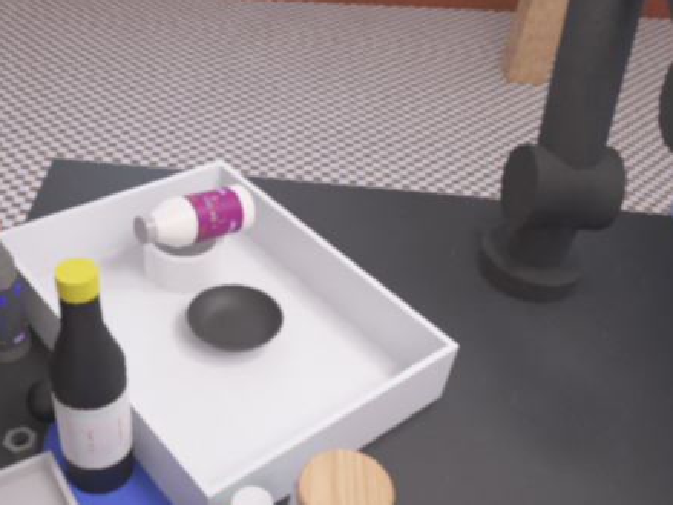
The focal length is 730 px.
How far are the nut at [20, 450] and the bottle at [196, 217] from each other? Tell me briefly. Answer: Looks like 30.2 cm.
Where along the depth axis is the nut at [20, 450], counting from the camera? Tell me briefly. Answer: Roughly 62.9 cm.
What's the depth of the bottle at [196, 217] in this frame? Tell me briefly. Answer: Looks like 79.5 cm.
